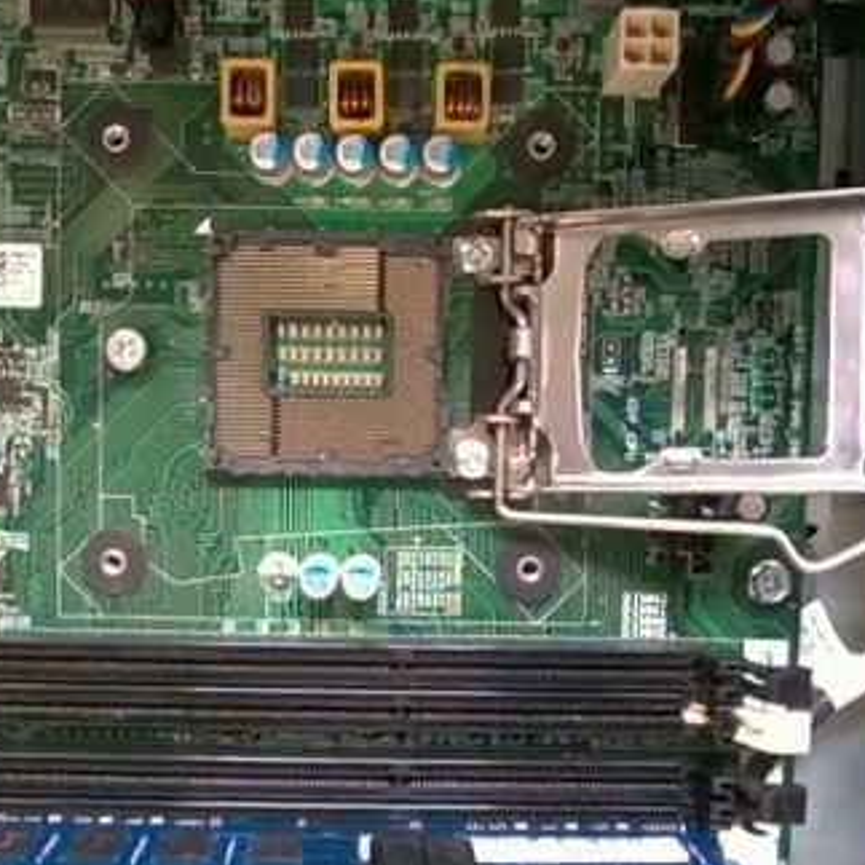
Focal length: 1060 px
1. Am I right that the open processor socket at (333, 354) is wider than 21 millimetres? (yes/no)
Yes
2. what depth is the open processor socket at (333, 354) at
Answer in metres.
Roughly 0.188 metres
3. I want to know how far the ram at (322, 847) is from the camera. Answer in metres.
Roughly 0.178 metres
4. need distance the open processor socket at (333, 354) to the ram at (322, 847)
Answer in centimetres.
Roughly 8.5 centimetres
